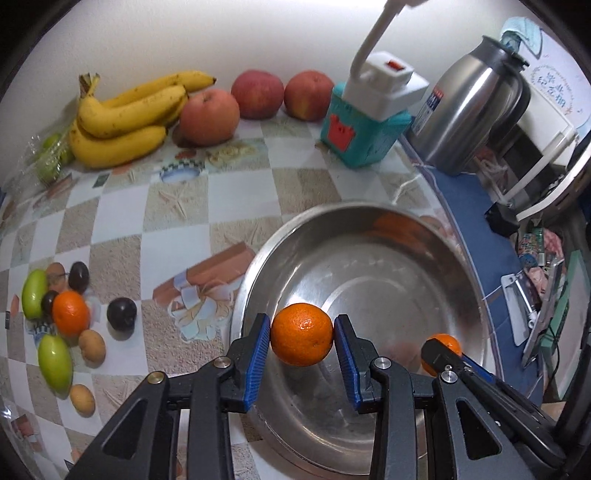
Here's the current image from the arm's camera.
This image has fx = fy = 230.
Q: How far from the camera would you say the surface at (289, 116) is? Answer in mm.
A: 286 millimetres.
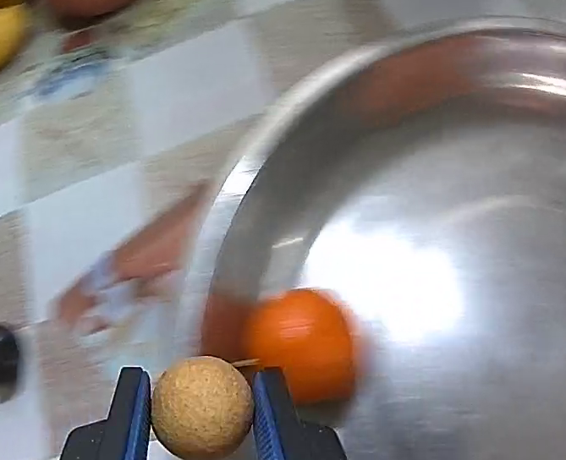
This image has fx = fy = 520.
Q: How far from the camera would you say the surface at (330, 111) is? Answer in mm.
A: 186 millimetres.
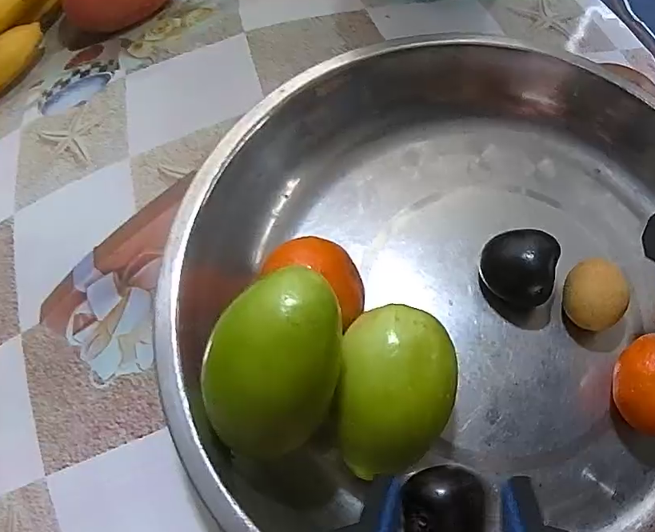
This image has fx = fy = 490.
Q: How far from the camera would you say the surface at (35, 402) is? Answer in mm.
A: 172 millimetres.
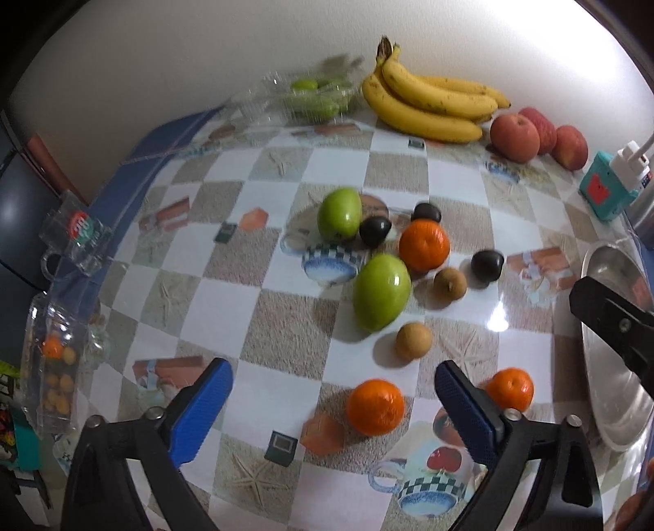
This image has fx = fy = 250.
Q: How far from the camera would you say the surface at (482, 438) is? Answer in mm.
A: 61 millimetres.
